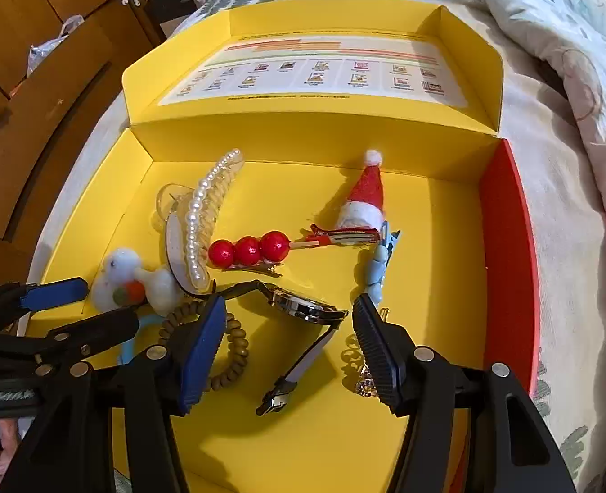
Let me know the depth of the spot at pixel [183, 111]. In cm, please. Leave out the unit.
20.4
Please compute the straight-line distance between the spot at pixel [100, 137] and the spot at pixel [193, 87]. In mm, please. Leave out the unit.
190
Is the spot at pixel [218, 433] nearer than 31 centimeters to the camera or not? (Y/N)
Y
